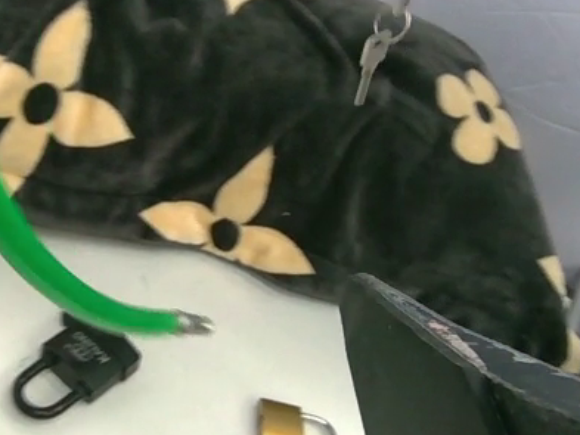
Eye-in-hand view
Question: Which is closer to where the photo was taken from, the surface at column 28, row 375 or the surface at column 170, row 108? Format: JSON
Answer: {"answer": "surface at column 28, row 375"}

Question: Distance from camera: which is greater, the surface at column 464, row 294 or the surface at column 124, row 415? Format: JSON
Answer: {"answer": "surface at column 464, row 294"}

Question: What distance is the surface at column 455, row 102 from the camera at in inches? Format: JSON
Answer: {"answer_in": 23.5}

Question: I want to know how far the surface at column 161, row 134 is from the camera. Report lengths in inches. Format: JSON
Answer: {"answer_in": 20.5}

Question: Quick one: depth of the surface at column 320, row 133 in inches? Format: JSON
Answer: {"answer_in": 21.8}

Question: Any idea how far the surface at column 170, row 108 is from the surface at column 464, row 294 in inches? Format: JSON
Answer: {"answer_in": 12.1}

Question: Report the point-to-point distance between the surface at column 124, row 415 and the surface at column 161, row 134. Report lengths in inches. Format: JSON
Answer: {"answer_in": 8.9}

